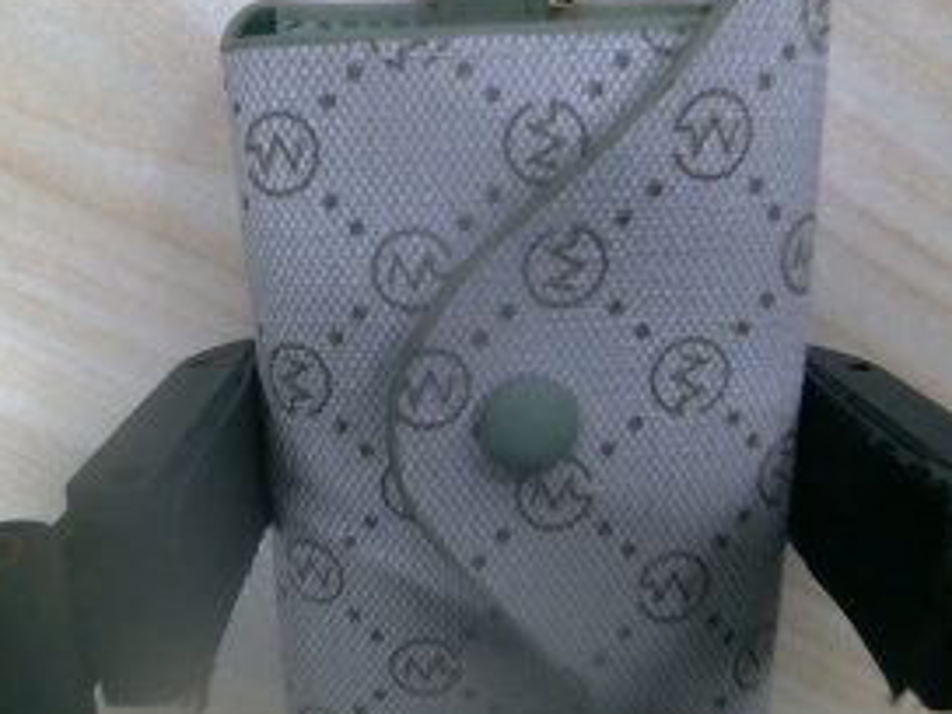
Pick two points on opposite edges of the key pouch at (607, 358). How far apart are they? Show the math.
Physical size ≈ 5.1 cm
Endpoints: (260, 358), (799, 358)
Size in pixels = 799 - 260 = 539 px
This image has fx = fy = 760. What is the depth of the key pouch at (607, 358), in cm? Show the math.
Distance from the camera = focal length × physical size / size in pixels = 760 × 5.1 / 539 = 7.2 cm
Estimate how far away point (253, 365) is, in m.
0.083
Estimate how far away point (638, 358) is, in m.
0.076
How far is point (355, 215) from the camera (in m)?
0.078
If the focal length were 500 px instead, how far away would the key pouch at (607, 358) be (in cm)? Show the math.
Distance from the camera = focal length × physical size / size in pixels = 500 × 5.1 / 539 = 4.7 cm
